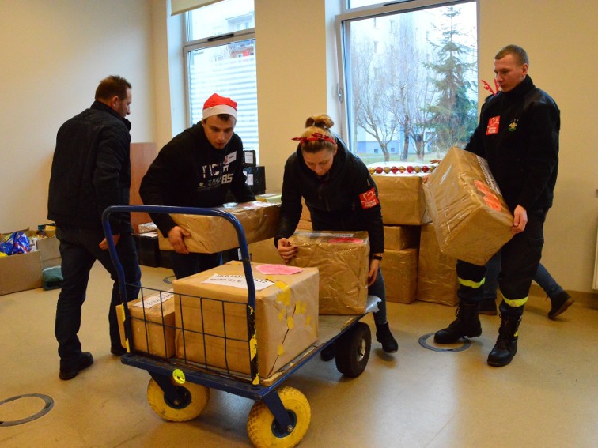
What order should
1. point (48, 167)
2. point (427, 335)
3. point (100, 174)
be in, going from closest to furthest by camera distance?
point (100, 174) → point (427, 335) → point (48, 167)

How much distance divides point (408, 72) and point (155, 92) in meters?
3.03

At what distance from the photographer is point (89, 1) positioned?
5.13m

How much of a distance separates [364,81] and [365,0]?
2.14ft

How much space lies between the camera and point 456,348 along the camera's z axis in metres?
2.76

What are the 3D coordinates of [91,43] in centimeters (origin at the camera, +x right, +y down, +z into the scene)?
(-208, -181, 516)

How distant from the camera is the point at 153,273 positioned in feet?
14.9

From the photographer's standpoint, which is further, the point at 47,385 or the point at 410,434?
the point at 47,385

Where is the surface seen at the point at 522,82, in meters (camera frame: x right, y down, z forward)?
(1.04, -0.66, 2.41)

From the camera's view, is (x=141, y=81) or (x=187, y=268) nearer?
(x=187, y=268)

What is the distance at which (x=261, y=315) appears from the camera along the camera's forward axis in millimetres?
1667

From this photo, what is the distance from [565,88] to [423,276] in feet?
4.89

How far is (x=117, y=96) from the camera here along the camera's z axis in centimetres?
251

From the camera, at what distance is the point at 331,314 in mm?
2304

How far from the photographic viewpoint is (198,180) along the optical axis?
2.29 metres

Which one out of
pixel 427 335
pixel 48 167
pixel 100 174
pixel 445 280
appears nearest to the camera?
pixel 100 174

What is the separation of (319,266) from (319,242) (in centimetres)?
10

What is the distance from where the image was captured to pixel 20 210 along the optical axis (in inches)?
187

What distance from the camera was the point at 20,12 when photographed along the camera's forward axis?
462 cm

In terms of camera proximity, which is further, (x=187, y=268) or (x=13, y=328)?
(x=13, y=328)

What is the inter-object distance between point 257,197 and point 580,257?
7.91 feet

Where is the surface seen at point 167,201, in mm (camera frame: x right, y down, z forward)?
(-577, -97, 2264)

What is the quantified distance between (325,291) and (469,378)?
0.80m
